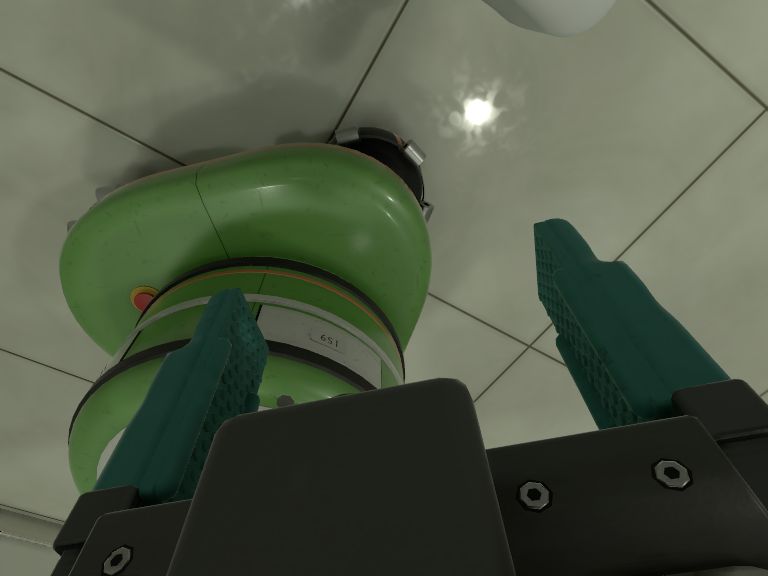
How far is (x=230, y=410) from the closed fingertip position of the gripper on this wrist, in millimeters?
62

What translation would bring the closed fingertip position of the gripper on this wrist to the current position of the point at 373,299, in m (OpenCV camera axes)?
(-0.018, 0.016, 0.532)

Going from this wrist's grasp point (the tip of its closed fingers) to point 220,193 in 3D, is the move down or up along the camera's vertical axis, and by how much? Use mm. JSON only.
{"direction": "up", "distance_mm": 120}

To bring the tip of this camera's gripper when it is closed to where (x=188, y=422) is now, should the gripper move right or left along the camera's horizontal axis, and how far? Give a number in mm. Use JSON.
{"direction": "left", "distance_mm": 47}

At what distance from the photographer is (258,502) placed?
0.154 ft

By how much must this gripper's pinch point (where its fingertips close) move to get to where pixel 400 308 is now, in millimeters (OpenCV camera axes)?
(22, 29, 542)

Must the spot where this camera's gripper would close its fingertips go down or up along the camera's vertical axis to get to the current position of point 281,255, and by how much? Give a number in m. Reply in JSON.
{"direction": "up", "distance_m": 0.045}

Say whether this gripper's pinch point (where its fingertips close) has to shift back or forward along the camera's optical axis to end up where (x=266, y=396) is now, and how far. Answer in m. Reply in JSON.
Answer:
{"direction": "forward", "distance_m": 0.300}

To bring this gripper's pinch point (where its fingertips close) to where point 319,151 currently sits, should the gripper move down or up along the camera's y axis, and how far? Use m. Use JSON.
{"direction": "up", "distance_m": 0.174}

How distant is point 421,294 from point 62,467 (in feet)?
3.876

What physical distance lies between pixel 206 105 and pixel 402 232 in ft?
1.377

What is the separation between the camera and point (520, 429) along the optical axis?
4.054 feet

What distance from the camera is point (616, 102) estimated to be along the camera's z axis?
0.800m

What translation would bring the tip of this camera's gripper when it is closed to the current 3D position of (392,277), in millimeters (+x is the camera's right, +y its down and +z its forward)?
(10, -16, 512)

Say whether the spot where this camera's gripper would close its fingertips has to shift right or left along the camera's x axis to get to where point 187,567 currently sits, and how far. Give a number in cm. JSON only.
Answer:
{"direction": "left", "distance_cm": 2.0}

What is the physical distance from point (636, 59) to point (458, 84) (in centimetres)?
28.7

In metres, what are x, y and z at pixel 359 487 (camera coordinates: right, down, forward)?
(-0.002, 0.019, 0.046)

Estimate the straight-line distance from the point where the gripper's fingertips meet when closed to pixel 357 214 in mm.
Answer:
471

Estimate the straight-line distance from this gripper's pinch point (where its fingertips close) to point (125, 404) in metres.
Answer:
0.411

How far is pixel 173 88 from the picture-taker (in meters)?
0.771
